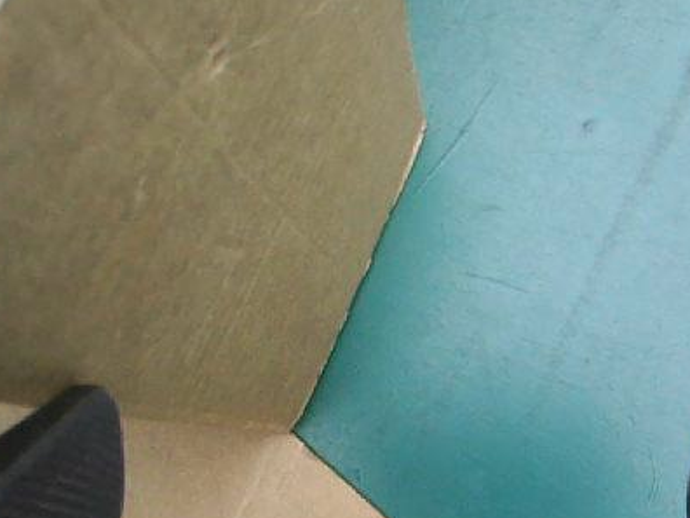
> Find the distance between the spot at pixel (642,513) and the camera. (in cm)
23.4 cm
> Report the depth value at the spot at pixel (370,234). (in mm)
238 mm
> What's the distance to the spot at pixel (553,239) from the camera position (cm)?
25.0 cm
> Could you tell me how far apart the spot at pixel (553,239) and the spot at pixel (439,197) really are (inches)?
1.4 in
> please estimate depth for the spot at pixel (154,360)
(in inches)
5.5 in
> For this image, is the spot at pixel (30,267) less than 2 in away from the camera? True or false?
false
